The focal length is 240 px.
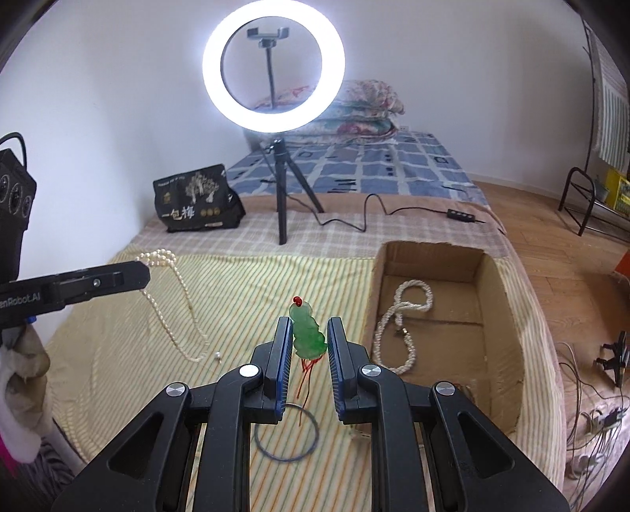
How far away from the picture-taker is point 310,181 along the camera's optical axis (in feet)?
2.37

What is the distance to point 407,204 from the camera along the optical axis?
1.722 feet

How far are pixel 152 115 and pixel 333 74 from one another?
0.63 m

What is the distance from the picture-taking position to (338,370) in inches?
3.01

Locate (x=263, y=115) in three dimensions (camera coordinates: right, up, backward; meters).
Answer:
(-0.087, 0.245, -0.367)

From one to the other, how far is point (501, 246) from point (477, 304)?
183mm

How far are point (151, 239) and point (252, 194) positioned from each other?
0.32 meters

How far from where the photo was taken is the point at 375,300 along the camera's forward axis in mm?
270

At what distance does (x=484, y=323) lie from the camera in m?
0.25

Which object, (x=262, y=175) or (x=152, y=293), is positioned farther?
(x=262, y=175)

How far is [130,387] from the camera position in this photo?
23.6cm

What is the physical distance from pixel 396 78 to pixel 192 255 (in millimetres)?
1465

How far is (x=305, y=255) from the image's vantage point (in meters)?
0.42

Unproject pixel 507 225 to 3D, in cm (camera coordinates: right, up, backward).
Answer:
(98.8, 16.0, -95.4)

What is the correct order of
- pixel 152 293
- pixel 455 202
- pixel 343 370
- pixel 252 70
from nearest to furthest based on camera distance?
pixel 343 370, pixel 152 293, pixel 455 202, pixel 252 70

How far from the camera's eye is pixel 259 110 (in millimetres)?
372

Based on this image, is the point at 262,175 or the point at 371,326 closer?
the point at 371,326

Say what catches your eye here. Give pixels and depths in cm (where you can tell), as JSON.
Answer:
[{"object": "loose pearl", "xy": [218, 356], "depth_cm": 27.6}, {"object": "green jade pendant", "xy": [309, 335], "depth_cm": 11.5}, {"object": "black bag", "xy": [194, 205], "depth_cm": 51.2}, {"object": "box", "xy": [433, 252], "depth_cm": 31.3}, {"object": "ring-light tripod", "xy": [281, 196]}, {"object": "blue ring", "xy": [284, 437]}]
